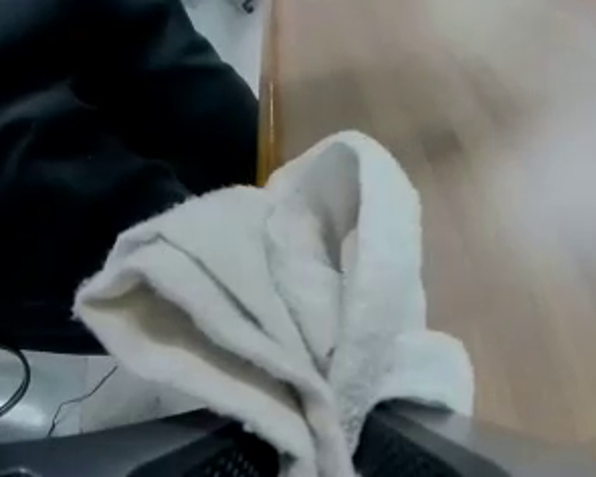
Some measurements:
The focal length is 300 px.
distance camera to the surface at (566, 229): 11.5 cm.
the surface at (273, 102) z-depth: 25.0 cm.
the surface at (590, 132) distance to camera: 12.0 cm.
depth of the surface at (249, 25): 203.4 cm.
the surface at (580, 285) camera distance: 10.3 cm.
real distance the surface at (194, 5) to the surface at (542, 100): 319.7 cm.
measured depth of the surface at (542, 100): 14.1 cm.
